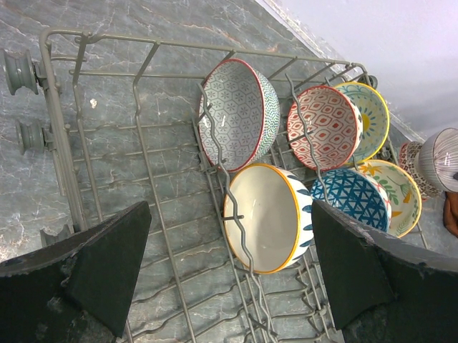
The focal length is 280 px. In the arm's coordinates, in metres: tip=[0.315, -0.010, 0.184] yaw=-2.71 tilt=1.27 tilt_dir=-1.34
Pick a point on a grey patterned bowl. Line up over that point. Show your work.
Grey patterned bowl: at (244, 111)
Going straight down, the gripper lands at: (140, 236)
Error right in the picture ≈ 0.079 m
Error up in the picture ≈ 0.132 m
Picture right, in the arm's axes = (cos(yaw), sin(yaw)) = (cos(-2.71), sin(-2.71)) = (-0.908, -0.418)
Picture up, in the arm's axes = (-sin(yaw), cos(yaw)) = (0.418, -0.908)
Move = error right × picture right + error up × picture up = 0.079 × (-0.908, -0.418) + 0.132 × (0.418, -0.908) = (-0.017, -0.153) m
Goal = tip + move = (0.315, -0.010) + (-0.017, -0.153) = (0.298, -0.163) m
Length of the move = √((-0.017)² + (-0.153)²) = 0.154 m
Already lined up (within 0.02 m)? 0.154 ≥ 0.02, so no
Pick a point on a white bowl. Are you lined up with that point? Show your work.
White bowl: at (274, 201)
Going straight down, the gripper lands at: (140, 236)
Error right in the picture ≈ 0.105 m
Error up in the picture ≈ 0.031 m
Picture right, in the arm's axes = (cos(yaw), sin(yaw)) = (cos(-2.71), sin(-2.71)) = (-0.908, -0.418)
Picture up, in the arm's axes = (-sin(yaw), cos(yaw)) = (0.418, -0.908)
Move = error right × picture right + error up × picture up = 0.105 × (-0.908, -0.418) + 0.031 × (0.418, -0.908) = (-0.082, -0.072) m
Goal = tip + move = (0.315, -0.010) + (-0.082, -0.072) = (0.233, -0.082) m
Length of the move = √((-0.082)² + (-0.072)²) = 0.109 m
Lined up (within 0.02 m)? 0.109 ≥ 0.02, so no
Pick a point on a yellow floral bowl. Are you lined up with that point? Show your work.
Yellow floral bowl: at (398, 184)
Going straight down, the gripper lands at: (140, 236)
Error right in the picture ≈ 0.335 m
Error up in the picture ≈ 0.081 m
Picture right, in the arm's axes = (cos(yaw), sin(yaw)) = (cos(-2.71), sin(-2.71)) = (-0.908, -0.418)
Picture up, in the arm's axes = (-sin(yaw), cos(yaw)) = (0.418, -0.908)
Move = error right × picture right + error up × picture up = 0.335 × (-0.908, -0.418) + 0.081 × (0.418, -0.908) = (-0.270, -0.214) m
Goal = tip + move = (0.315, -0.010) + (-0.270, -0.214) = (0.045, -0.224) m
Length of the move = √((-0.270)² + (-0.214)²) = 0.345 m
Lined up (within 0.02 m)? 0.345 ≥ 0.02, so no
